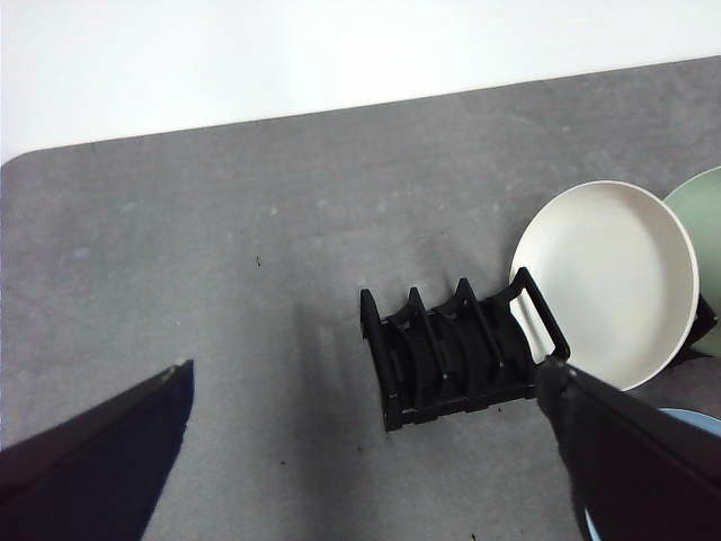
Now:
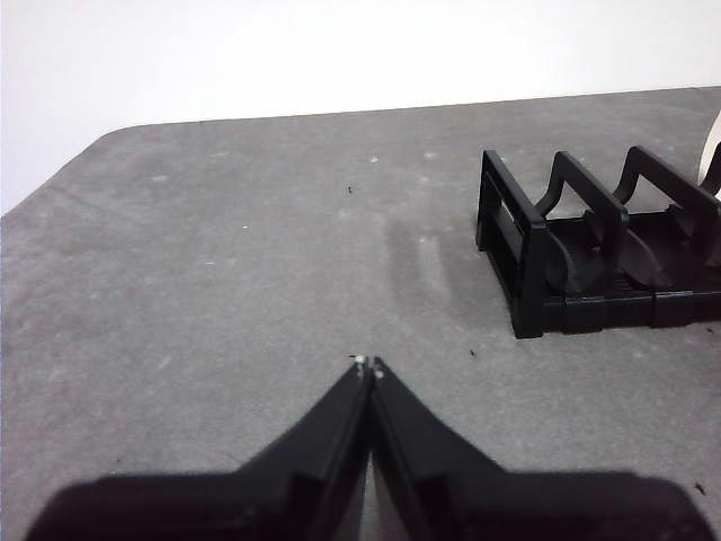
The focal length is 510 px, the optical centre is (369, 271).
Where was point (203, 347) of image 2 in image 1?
[180, 468]
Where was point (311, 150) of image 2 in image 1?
[214, 196]
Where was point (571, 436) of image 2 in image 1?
[413, 511]
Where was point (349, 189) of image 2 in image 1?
[258, 261]
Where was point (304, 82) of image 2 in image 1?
[192, 100]
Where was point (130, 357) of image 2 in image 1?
hidden
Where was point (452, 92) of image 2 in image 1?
[336, 97]
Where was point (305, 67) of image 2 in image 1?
[191, 86]
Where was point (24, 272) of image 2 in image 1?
[8, 399]
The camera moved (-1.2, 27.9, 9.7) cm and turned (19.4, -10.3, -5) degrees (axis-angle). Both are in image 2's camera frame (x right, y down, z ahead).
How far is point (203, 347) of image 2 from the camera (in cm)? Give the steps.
Same point in image 1: (180, 468)
Lens distortion: small
With the camera's turn undone = (180, 468) rotated by (-19.4, 10.3, 5) degrees = (225, 668)
Shift in y = 668 - 347 = 321 px
Pixels from centre = 668 - 271 = 397 px
Depth = (focal length × move down - pixels from centre × move ahead) / shift = (510 × 27.9 - 397 × 9.7) / 321 = (14229 - 3850.9) / 321 = 10378.1 / 321 = 32.3 cm
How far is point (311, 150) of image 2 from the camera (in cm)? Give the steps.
Same point in image 1: (214, 196)
Lens distortion: small
With the camera's turn undone = (214, 196) rotated by (-19.4, 10.3, 5) degrees = (310, 361)
Shift in y = 361 - 150 = 211 px
Pixels from centre = 361 - 271 = 90 px
Depth = (focal length × move down - pixels from centre × move ahead) / shift = (510 × 27.9 - 90 × 9.7) / 211 = (14229 - 873) / 211 = 13356 / 211 = 63.3 cm
